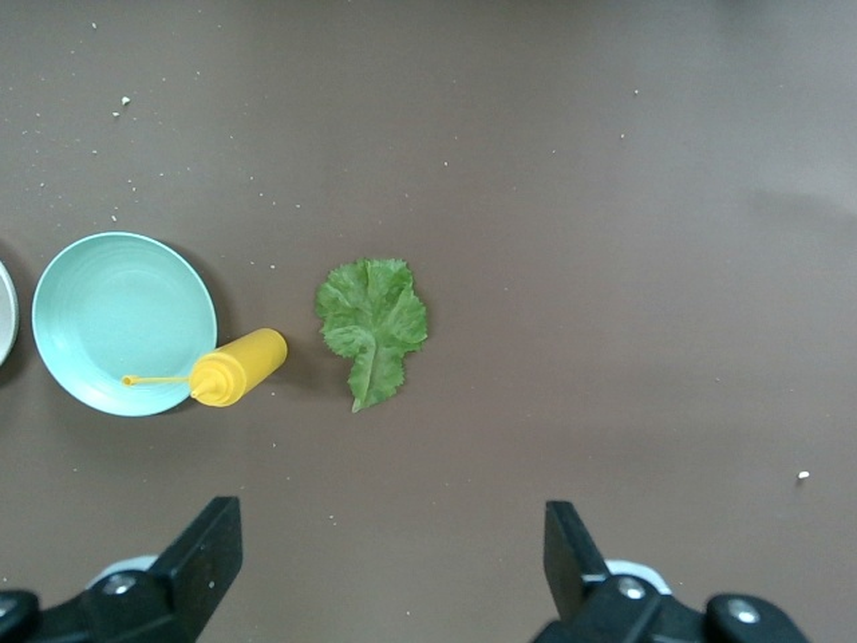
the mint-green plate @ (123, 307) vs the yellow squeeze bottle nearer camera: the yellow squeeze bottle
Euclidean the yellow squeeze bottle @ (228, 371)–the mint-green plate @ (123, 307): 22.7 centimeters
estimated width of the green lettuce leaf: 11.0 centimeters
